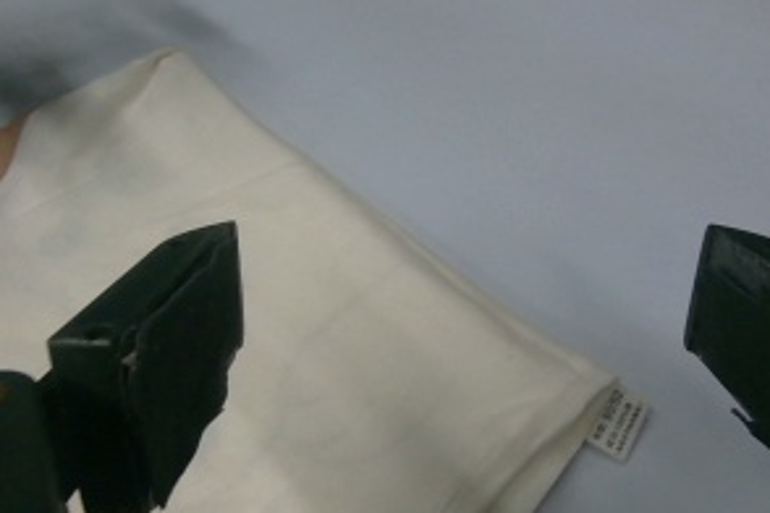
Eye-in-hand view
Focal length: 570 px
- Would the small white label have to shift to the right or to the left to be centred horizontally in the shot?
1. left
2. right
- 1
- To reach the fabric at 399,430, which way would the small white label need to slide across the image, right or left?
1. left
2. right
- 1
